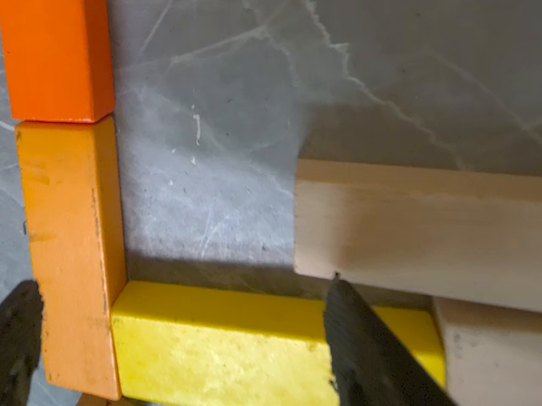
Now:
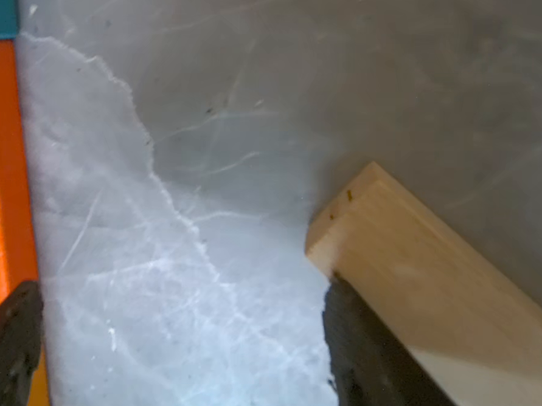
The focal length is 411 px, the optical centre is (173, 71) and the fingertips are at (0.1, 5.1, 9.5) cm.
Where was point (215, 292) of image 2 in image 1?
[323, 56]
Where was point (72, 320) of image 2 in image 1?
[149, 111]
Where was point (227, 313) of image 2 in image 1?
[337, 78]
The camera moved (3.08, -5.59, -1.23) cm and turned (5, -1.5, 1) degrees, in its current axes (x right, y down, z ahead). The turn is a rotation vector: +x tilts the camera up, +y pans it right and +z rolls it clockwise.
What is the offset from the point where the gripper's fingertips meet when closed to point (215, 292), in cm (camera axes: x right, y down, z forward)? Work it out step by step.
Match in image 1: (323, 56)
Lens distortion: small
Without the rotation = (323, 56) rotated by (-5, 1.5, -1) degrees = (335, 89)
Shift in y = 89 - 292 = -203 px
Pixels from centre = 89 - 71 = 18 px
Depth = (focal length * move down - pixels from centre * move ahead) / shift = (411 * (-5.59) - 18 * (-1.23)) / (-203) = (-2297.49 - (-22.14)) / (-203) = -2275.35 / (-203) = 11.2 cm
Right of the camera ≈ 1.1 cm
Down from the camera ≈ 5.6 cm
From the fingertips = (right, down, depth) - fingertips = (1.1, 5.6, 11.2) - (0.1, 5.1, 9.5) = (1.0, 0.5, 1.7) cm
Between the fingers? maybe
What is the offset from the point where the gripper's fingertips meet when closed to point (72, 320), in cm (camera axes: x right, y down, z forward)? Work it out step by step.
Match in image 1: (149, 111)
Lens distortion: small, but non-square pixels can throw off triangulation
Depth by eye ≈ 13.9 cm
Right of the camera ≈ -3.5 cm
Down from the camera ≈ 7.9 cm
From the fingertips = (right, down, depth) - fingertips = (-3.5, 7.9, 13.9) - (0.1, 5.1, 9.5) = (-3.6, 2.8, 4.4) cm
Between the fingers? no
